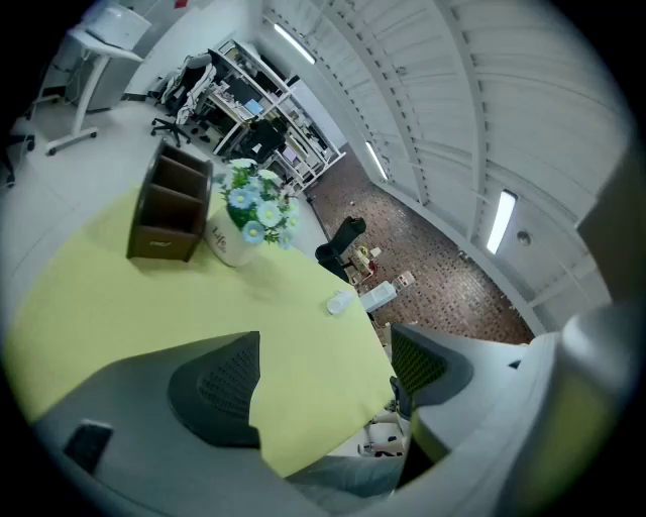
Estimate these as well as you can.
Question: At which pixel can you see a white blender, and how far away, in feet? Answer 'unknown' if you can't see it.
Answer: unknown

Question: Relative to the camera, is the point at (380, 238) farther off than the point at (338, 221)? Reply YES or NO.
Answer: NO

Question: I'd like the distance from the camera to the flower-filled pot. Report lengths in feet. Leave out the unit. Answer 'unknown' if you can't see it.
Answer: 0.9

